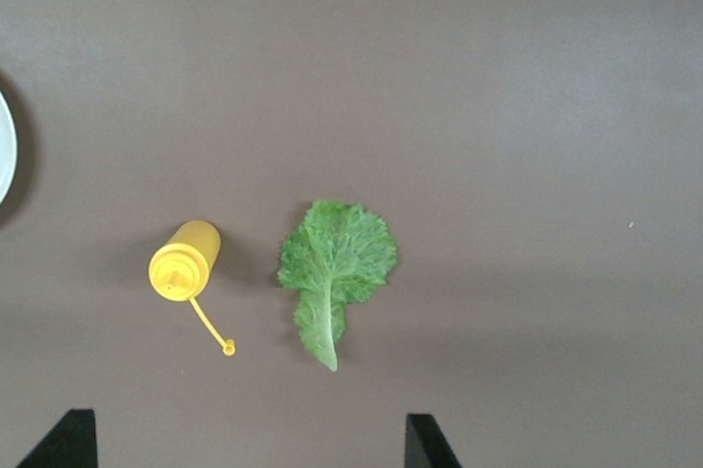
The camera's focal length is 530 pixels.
Question: If only the right half of the picture were blacked out, would the yellow squeeze bottle located at (184, 262) be mostly blacked out too?
Answer: no

Question: Going sideways from the right border of the picture to the green lettuce leaf located at (333, 259), would the path cross the yellow squeeze bottle located at (184, 262)'s horizontal position?
Answer: no

Question: For 'the gripper does not have the green lettuce leaf located at (333, 259) on its ___ side' to be accurate in the camera view, which word goes in the blank, right or left?
Answer: left

